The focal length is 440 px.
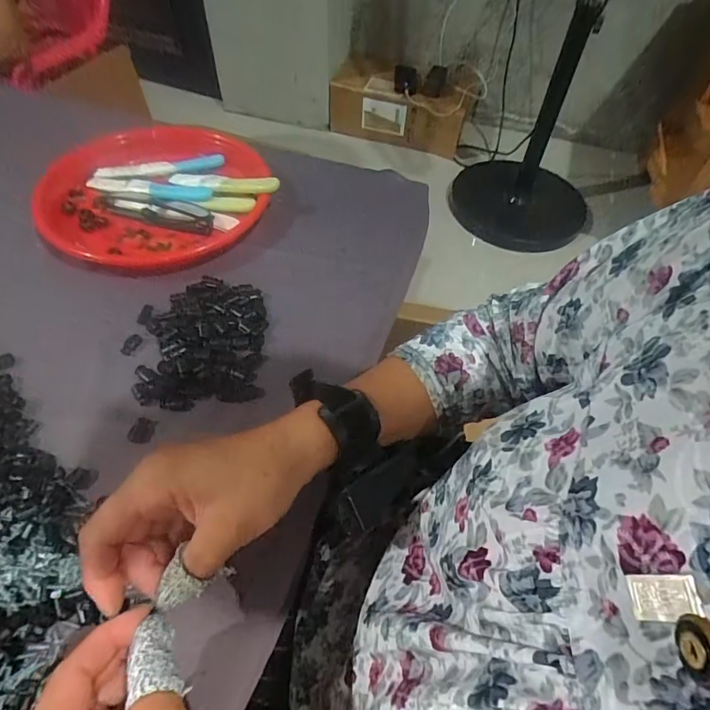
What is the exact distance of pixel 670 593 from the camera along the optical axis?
163mm

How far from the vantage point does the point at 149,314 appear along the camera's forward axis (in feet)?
1.429

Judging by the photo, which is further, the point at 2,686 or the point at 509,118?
the point at 509,118

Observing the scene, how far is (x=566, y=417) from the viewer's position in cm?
22.6

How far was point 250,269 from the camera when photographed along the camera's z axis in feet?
1.613

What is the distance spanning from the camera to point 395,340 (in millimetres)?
849

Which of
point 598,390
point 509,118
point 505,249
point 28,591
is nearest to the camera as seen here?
point 598,390

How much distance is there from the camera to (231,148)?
0.579 metres

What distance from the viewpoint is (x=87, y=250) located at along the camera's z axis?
47.2cm

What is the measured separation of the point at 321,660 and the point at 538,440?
0.900 feet

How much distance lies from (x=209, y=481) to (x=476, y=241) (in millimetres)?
1241

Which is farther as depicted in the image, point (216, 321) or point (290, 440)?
point (216, 321)

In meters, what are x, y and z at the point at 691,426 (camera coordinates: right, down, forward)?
(0.133, 0.028, 0.175)

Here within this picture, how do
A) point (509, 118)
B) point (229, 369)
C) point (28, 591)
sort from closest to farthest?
point (28, 591) < point (229, 369) < point (509, 118)

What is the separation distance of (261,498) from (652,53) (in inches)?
90.74

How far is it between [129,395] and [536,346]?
333 millimetres

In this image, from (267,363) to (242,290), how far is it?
0.093m

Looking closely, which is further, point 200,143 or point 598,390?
point 200,143

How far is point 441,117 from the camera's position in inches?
70.86

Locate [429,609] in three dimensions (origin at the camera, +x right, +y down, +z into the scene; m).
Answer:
(0.043, 0.145, 0.253)

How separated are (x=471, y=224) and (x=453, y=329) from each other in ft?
3.856

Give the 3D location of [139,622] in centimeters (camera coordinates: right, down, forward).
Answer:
(-11.4, 14.1, 23.4)

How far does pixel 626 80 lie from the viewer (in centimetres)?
177.3
